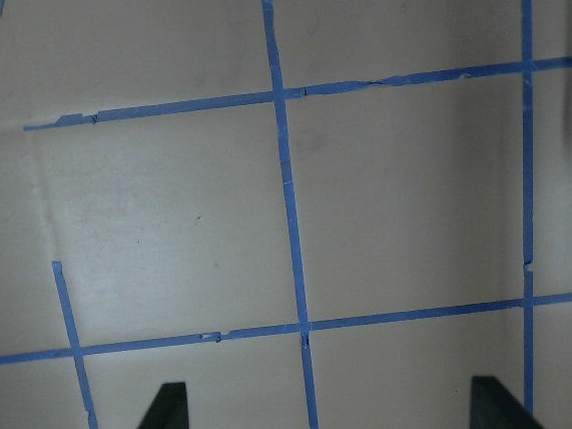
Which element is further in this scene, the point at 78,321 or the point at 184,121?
the point at 78,321

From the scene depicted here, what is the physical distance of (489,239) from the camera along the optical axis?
18.61 inches

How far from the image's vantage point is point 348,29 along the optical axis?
434 mm

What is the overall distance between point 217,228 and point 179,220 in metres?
0.039

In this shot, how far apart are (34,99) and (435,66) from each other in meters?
0.386

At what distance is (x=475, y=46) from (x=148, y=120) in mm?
320

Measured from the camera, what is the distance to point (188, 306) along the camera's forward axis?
1.610 ft

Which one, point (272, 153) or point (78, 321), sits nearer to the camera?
point (272, 153)

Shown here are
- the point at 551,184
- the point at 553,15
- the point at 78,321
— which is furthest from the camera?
the point at 78,321

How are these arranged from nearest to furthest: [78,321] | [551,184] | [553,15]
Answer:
[553,15], [551,184], [78,321]

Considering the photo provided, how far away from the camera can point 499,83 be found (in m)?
0.442

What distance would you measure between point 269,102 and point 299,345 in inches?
10.07

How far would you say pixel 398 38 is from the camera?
0.435 metres

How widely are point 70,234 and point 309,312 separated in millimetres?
258

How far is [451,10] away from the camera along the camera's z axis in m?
0.430

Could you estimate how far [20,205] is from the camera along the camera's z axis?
18.54 inches

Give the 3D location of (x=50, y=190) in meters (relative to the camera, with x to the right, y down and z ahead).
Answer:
(-0.235, -0.024, 0.468)

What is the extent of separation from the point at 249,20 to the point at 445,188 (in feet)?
0.820

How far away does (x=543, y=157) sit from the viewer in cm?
45.5

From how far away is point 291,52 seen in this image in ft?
1.441

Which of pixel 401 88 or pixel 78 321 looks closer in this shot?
pixel 401 88

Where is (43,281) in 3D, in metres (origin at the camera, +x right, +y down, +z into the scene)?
(-0.252, 0.070, 0.486)

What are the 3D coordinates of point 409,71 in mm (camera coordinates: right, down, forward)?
(118, -136, 441)
